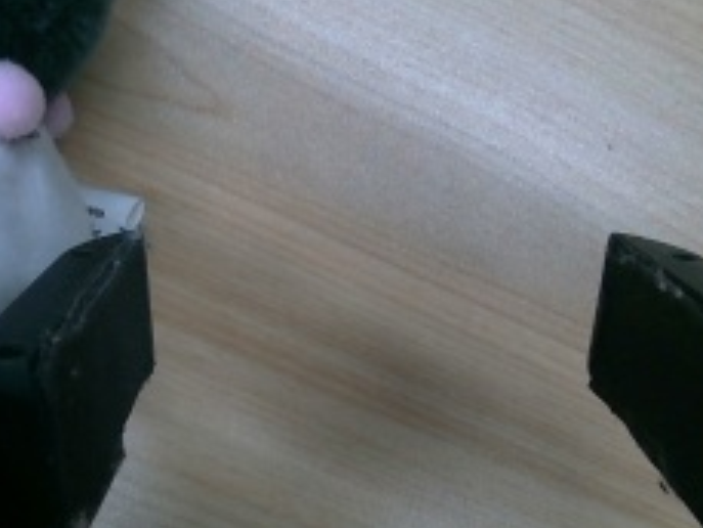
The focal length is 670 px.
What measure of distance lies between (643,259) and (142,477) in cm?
9.5

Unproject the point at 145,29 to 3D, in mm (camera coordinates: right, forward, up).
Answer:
(-40, 126, 45)

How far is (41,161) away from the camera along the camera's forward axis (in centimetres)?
9.3

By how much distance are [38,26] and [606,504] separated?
0.136 meters

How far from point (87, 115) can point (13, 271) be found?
0.195 ft

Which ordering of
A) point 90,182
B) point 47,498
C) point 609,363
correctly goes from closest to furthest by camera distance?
point 47,498, point 609,363, point 90,182

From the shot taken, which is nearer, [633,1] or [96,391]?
[96,391]

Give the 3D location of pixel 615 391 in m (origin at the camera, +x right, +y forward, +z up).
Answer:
(0.038, 0.097, -0.018)

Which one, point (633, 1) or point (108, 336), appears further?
point (633, 1)

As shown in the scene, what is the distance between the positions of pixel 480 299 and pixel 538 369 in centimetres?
1.9

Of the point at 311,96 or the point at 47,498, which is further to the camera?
the point at 311,96

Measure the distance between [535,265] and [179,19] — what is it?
3.39 inches

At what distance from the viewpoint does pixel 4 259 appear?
77 mm

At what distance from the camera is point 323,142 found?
131mm

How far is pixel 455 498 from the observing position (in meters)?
0.135

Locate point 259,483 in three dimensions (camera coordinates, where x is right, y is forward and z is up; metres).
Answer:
(-0.018, 0.128, -0.042)

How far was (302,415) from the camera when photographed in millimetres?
130

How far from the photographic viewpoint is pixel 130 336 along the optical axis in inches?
3.47

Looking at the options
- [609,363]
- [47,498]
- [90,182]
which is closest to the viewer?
[47,498]

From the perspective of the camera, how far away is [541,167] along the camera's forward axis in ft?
0.455

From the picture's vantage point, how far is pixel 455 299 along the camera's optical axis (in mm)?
135

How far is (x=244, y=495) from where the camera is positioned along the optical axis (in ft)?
0.419
